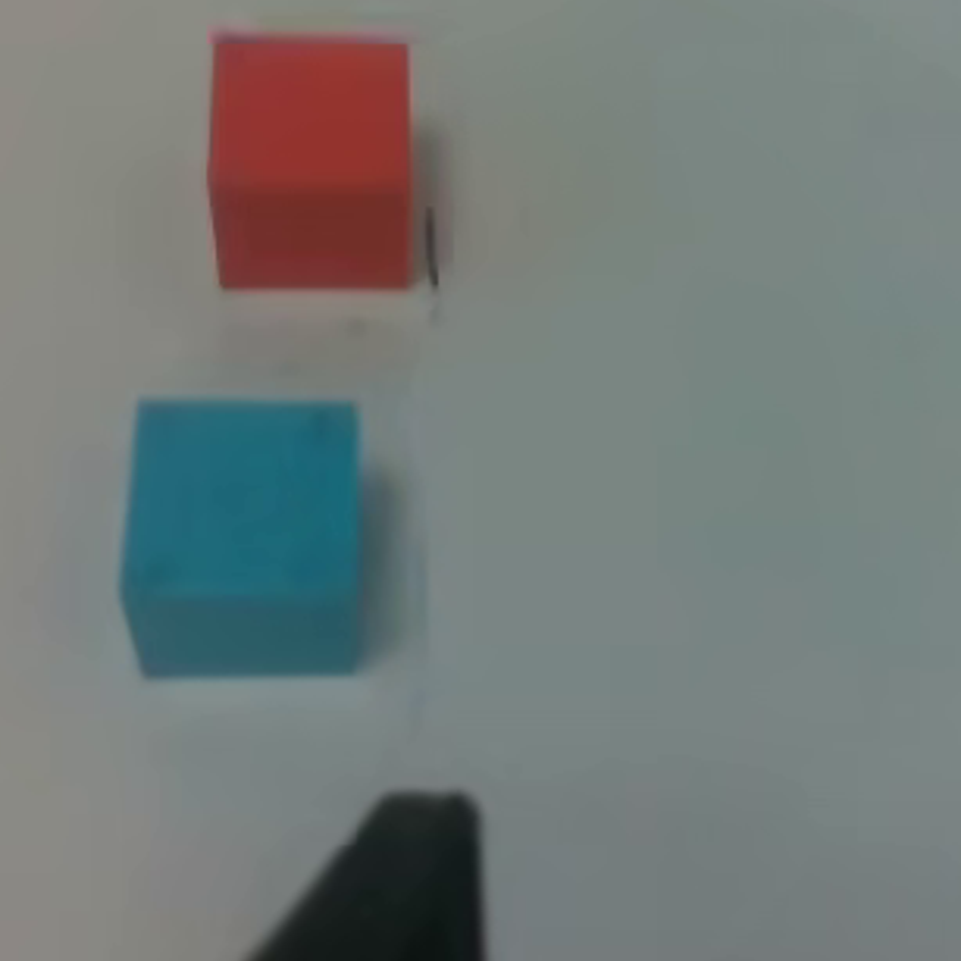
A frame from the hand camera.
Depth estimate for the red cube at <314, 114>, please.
It's about 39.1 centimeters away.
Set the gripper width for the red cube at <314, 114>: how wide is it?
My estimate is 3.9 centimeters.
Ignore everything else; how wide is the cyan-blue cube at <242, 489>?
I'd say 4.0 centimeters.
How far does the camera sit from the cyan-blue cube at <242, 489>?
34.4 centimeters.
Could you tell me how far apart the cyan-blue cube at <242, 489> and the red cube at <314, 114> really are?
8.8 centimeters
